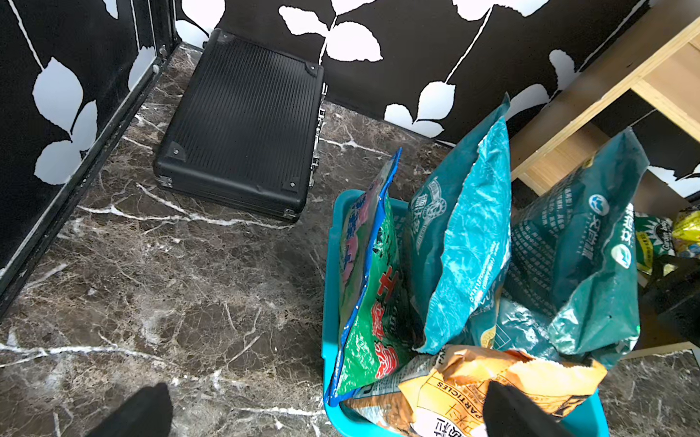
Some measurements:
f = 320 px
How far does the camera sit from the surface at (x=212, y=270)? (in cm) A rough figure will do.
41 centimeters
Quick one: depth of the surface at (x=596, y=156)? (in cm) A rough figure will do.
32 centimeters
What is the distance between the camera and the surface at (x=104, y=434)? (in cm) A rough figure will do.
7 centimeters
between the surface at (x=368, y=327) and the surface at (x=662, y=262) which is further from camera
the surface at (x=662, y=262)
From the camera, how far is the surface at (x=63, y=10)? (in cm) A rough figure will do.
35 centimeters
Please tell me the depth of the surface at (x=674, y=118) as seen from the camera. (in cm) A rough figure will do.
35 centimeters
